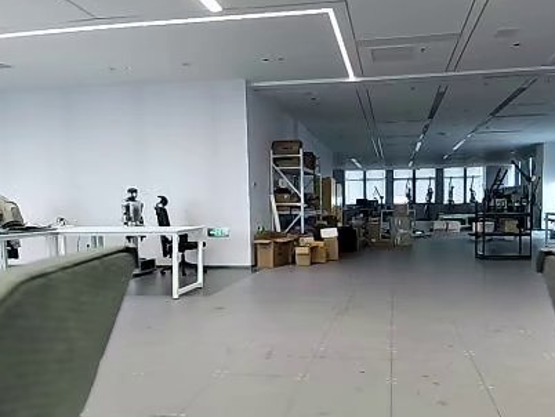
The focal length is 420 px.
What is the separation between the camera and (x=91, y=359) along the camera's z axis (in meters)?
0.083

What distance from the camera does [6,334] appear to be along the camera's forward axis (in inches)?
2.48

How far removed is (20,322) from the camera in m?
0.065

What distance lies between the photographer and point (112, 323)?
0.297 feet

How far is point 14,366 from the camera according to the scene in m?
0.064

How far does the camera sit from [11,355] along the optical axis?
6.4cm

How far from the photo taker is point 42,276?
70mm

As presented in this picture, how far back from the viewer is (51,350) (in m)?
0.071
